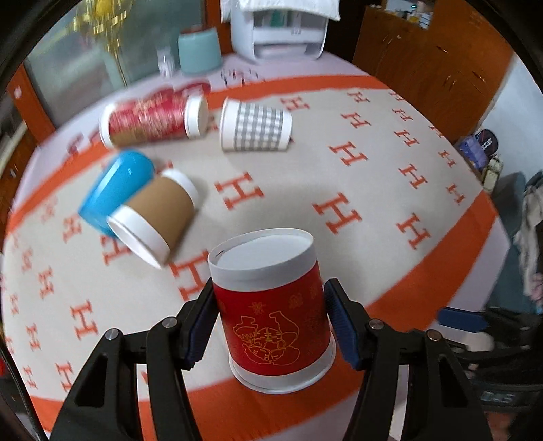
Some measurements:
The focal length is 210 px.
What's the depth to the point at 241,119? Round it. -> 9 inches
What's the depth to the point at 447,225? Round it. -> 9 inches
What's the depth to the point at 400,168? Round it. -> 11 inches
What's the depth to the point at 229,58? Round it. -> 18 inches
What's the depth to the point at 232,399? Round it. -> 6 inches
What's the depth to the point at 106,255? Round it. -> 8 inches
